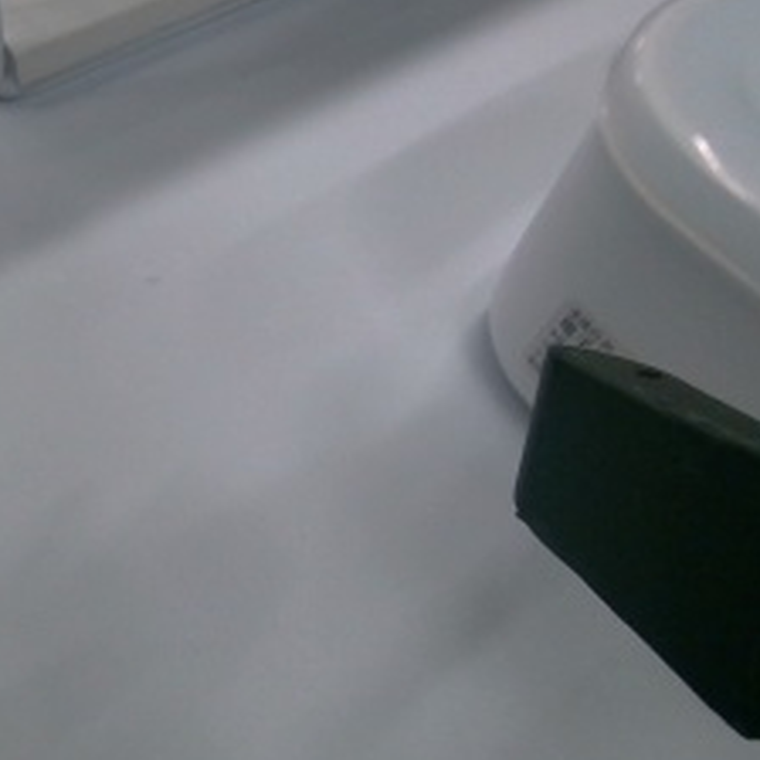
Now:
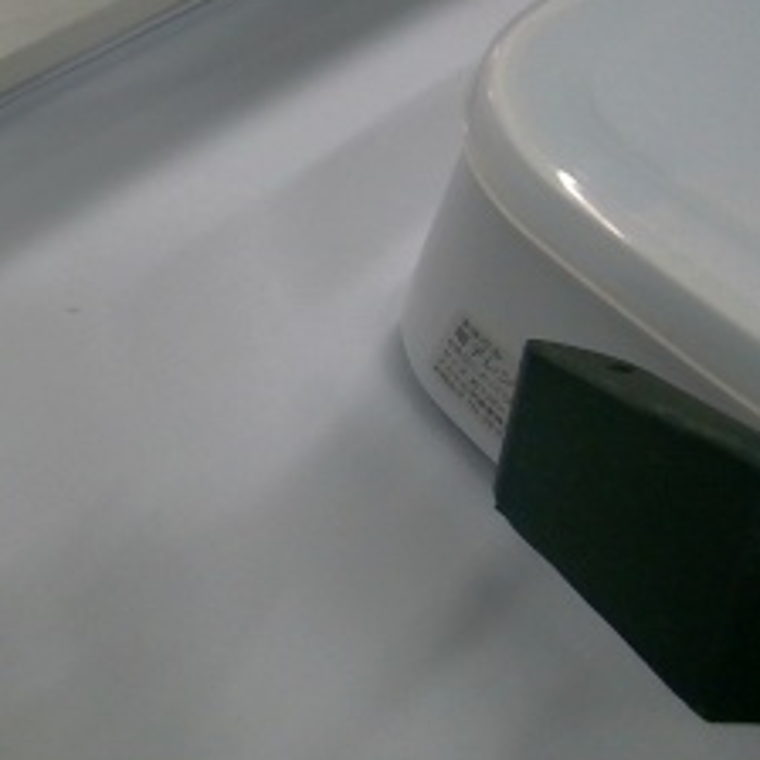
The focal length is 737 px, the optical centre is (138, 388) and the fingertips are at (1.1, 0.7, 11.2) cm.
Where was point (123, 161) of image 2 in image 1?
[209, 136]
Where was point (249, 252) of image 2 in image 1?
[335, 233]
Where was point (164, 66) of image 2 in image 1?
[254, 45]
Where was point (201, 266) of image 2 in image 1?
[285, 244]
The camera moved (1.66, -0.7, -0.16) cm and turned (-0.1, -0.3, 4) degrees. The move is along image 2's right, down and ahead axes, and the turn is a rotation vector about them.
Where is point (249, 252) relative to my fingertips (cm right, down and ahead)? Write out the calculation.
In image 1: (335, 233)
Lens distortion: small
Without the rotation = (335, 233) rotated by (0.1, 0.3, -4) degrees = (328, 218)
Disparity in x = 328 - 249 = 79 px
Pixels from centre = 328 - 138 = 190 px
Depth = (focal length * move right - pixels from centre * move ahead) / disparity = (737 * 1.66 - 190 * (-0.16)) / 79 = (1223.42 - (-30.4)) / 79 = 1253.82 / 79 = 15.9 cm
Right of the camera = (x - centre x) * depth / focal length = (249 - 138) * 15.9 / 737 = 2.4 cm
Down from the camera = (y - centre y) * depth / focal length = (252 - 388) * 15.9 / 737 = -2.9 cm
From the fingertips = (right, down, depth) - fingertips = (2.4, -2.9, 15.9) - (1.1, 0.7, 11.2) = (1.3, -3.6, 4.7) cm
Between the fingers? no
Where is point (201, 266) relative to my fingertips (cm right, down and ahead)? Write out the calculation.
In image 1: (285, 244)
Lens distortion: small
Without the rotation = (285, 244) rotated by (0.1, 0.3, -4) degrees = (279, 232)
Disparity in x = 279 - 201 = 78 px
Pixels from centre = 279 - 138 = 141 px
Depth = (focal length * move right - pixels from centre * move ahead) / disparity = (737 * 1.66 - 141 * (-0.16)) / 78 = (1223.42 - (-22.56)) / 78 = 1245.98 / 78 = 16.0 cm
Right of the camera = (x - centre x) * depth / focal length = (201 - 138) * 16.0 / 737 = 1.4 cm
Down from the camera = (y - centre y) * depth / focal length = (266 - 388) * 16.0 / 737 = -2.6 cm
From the fingertips = (right, down, depth) - fingertips = (1.4, -2.6, 16.0) - (1.1, 0.7, 11.2) = (0.3, -3.3, 4.8) cm
Between the fingers? no
